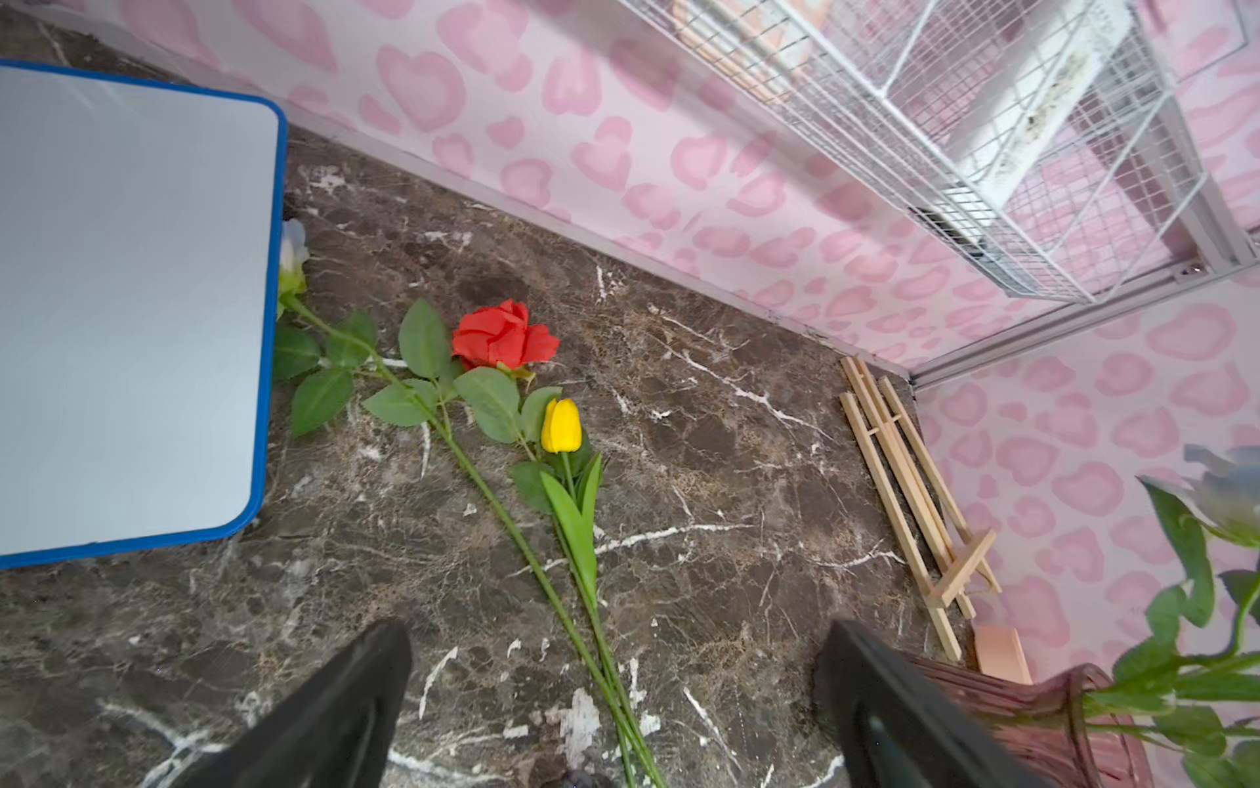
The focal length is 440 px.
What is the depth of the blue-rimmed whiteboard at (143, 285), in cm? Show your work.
Real size ≈ 29.8 cm
Opposite edges: (143, 82), (143, 548)
Apparent size = 548 - 82 = 466 px
Depth = focal length * real size / apparent size = 440 * 29.8 / 466 = 28.1 cm
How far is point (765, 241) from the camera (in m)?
0.559
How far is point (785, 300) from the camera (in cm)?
66.0
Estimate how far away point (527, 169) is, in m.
0.468
